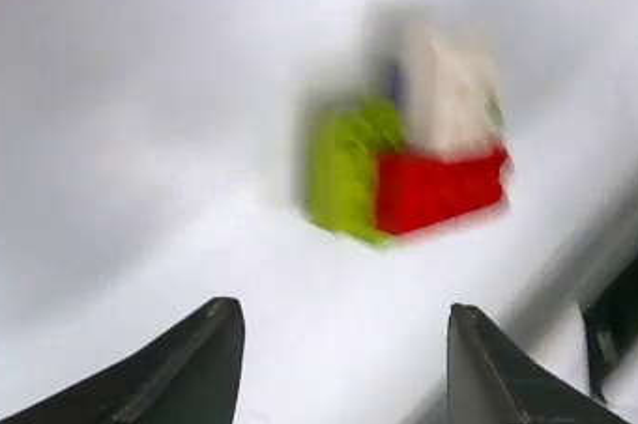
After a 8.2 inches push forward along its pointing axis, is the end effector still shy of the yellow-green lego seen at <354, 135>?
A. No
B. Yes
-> A. No
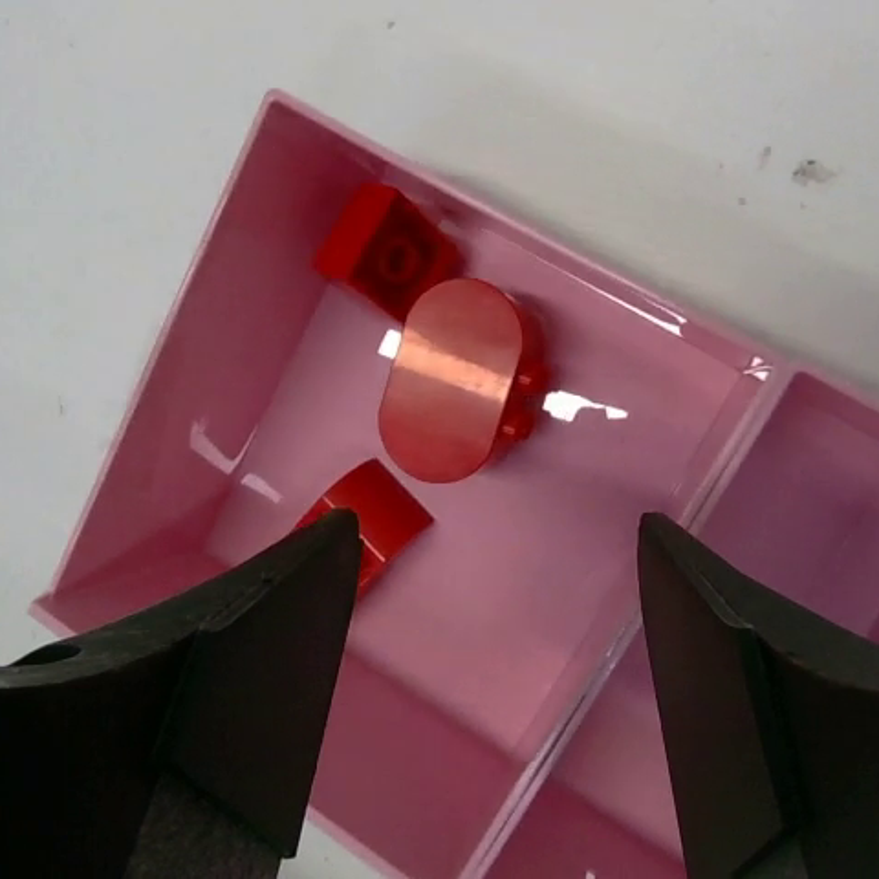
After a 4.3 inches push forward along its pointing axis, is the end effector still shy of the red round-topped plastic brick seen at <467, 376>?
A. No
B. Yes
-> A. No
